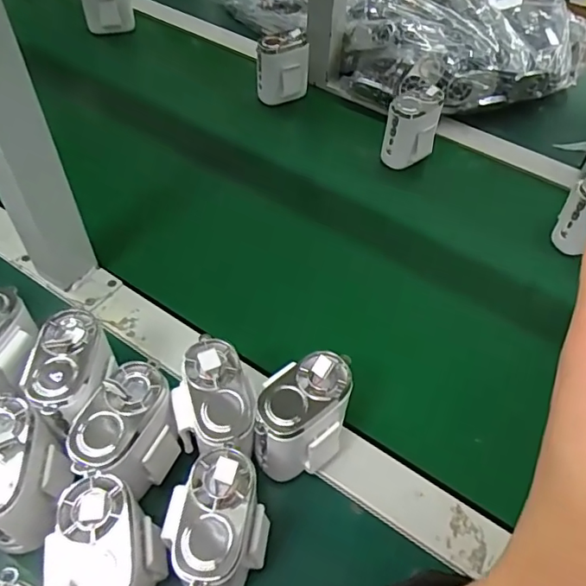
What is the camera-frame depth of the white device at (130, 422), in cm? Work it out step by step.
Opposite edges: (137, 361), (137, 500)
True size across the view ≈ 9.2 cm
Size in the image = 500 - 361 = 139 px
Focal length ≈ 530 px
Depth = focal length · true size / size in the image = 530 · 9.2 / 139 = 35.1 cm
